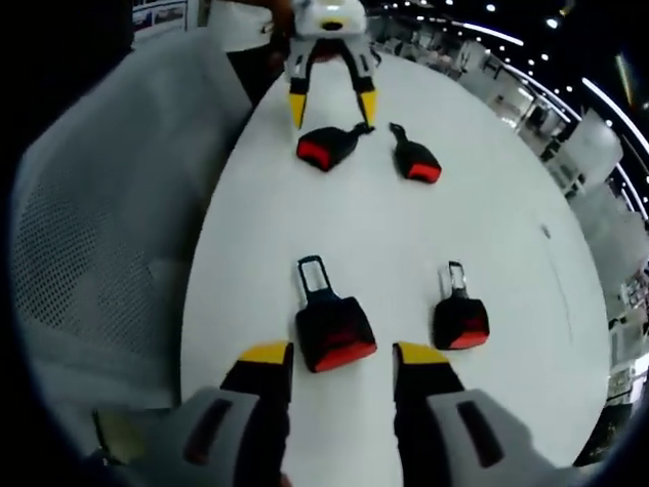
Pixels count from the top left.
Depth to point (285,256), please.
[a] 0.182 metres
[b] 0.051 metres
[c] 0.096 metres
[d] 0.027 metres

[a]

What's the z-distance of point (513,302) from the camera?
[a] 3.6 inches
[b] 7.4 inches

[b]

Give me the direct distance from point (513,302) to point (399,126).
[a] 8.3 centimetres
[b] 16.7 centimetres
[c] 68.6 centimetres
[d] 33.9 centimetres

[d]

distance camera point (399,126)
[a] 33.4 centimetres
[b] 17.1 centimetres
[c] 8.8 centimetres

[a]

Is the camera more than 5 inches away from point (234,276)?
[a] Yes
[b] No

[a]

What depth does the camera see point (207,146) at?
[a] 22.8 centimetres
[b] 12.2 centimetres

[a]

